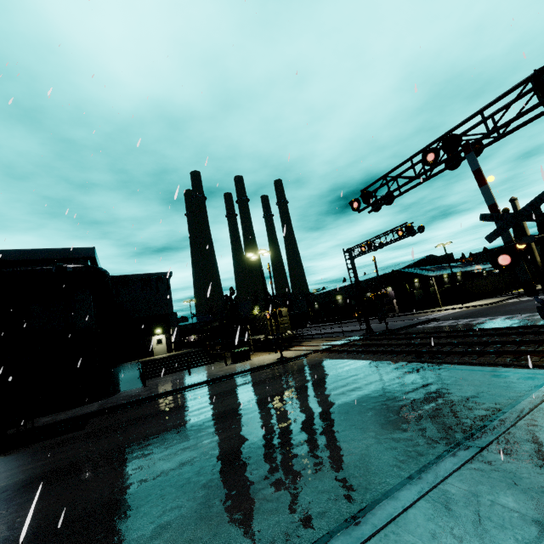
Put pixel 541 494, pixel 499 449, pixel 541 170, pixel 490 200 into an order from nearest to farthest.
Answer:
pixel 541 170 < pixel 541 494 < pixel 499 449 < pixel 490 200

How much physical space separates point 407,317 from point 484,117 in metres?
37.3

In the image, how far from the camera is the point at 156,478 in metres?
6.65

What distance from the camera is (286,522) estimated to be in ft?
14.5

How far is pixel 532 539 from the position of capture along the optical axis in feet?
10.1

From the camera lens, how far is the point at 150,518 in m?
5.19

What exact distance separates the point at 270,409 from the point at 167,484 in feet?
15.3

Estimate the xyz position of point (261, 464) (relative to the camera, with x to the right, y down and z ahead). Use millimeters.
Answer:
(-250, 4523, 6391)

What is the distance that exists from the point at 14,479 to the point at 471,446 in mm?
12349

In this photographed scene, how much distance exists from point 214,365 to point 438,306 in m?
47.2

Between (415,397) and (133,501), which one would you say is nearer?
(133,501)

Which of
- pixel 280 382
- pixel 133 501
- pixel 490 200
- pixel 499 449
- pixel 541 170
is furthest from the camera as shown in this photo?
pixel 280 382

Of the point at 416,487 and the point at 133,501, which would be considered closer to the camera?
the point at 416,487

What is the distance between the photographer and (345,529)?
3.69m

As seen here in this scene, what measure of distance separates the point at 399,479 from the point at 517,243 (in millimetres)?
7404

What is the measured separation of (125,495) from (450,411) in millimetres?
8250

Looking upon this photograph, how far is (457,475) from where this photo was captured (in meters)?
4.36

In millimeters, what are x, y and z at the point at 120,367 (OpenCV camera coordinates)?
(-14277, 8998, 25594)

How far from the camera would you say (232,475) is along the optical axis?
20.2ft

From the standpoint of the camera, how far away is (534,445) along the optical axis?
4.74 metres

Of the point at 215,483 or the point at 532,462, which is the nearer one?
the point at 532,462

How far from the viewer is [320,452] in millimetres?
6426

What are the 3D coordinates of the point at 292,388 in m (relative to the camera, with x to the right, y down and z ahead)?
(0.98, 5.47, 12.82)
